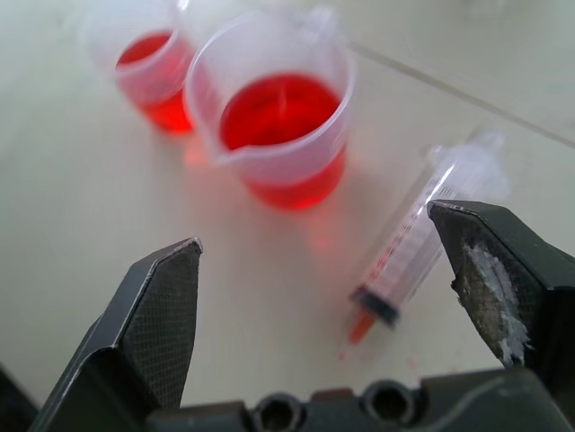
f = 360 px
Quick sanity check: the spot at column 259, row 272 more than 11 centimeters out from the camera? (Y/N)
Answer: Y
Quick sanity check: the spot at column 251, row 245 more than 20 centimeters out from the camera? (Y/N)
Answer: Y
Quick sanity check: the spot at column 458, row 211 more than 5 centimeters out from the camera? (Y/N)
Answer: Y
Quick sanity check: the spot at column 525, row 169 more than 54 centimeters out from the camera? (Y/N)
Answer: N
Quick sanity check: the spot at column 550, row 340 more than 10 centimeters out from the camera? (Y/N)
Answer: N
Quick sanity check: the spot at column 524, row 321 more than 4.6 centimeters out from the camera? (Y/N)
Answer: Y
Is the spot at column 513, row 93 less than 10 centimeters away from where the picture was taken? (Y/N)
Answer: N
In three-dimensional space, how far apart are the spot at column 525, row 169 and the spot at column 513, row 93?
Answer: 7.0 centimeters
